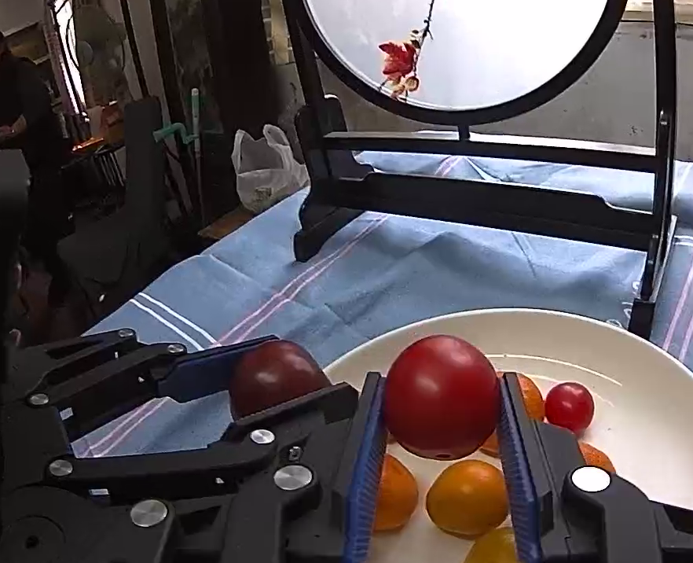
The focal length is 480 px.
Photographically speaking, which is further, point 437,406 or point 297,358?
point 297,358

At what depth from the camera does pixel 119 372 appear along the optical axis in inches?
6.40

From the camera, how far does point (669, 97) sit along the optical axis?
0.820ft

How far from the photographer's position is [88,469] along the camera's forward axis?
111 mm

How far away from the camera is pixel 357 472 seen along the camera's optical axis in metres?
0.083

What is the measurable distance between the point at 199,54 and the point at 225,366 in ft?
5.336

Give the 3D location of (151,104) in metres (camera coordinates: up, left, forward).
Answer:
(0.715, 0.847, 1.821)

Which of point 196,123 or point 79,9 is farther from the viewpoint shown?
point 79,9

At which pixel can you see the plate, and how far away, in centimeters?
(676, 412), 20.7 centimeters

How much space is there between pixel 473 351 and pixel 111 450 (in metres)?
0.328

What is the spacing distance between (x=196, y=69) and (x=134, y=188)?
67.3 cm

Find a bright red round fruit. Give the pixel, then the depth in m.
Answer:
[440,406], 0.104 m

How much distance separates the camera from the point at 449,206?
0.431 metres

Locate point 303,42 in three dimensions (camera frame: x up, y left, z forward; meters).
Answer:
(0.234, 0.051, 0.438)

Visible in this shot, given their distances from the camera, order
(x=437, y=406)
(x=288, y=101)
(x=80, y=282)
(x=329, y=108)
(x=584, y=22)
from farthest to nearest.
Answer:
(x=80, y=282)
(x=288, y=101)
(x=329, y=108)
(x=584, y=22)
(x=437, y=406)

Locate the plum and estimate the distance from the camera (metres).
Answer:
(273, 373), 0.172 metres

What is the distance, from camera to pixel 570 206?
1.161 ft

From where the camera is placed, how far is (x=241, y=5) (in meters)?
1.340

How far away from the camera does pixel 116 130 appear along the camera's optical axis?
2.579 meters

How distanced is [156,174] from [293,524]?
203.5cm
